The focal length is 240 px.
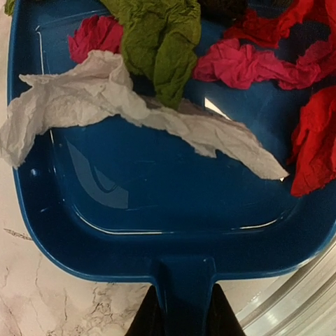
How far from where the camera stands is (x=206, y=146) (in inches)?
3.12

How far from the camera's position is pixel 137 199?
0.093 m

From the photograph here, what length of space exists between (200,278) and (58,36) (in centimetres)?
10.6

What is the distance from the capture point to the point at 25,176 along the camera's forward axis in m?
0.075

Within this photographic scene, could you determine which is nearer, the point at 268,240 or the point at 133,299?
the point at 268,240

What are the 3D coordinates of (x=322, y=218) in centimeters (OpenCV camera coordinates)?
(5.6, 1.8, 7.2)

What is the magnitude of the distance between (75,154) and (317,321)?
186 mm

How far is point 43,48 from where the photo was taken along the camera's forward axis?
7.8 cm

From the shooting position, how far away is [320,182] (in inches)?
2.75

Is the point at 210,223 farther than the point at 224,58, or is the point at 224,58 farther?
the point at 210,223

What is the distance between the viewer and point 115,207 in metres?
0.094

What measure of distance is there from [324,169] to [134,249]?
76 mm

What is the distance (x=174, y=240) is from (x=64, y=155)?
0.057 metres

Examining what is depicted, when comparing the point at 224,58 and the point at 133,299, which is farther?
the point at 133,299

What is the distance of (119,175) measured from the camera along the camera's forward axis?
0.299ft

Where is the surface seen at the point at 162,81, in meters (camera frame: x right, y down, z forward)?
(-0.002, -0.024, 0.063)

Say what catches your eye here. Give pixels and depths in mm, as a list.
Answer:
- dustpan (186, 203): 92 mm

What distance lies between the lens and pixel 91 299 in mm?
114
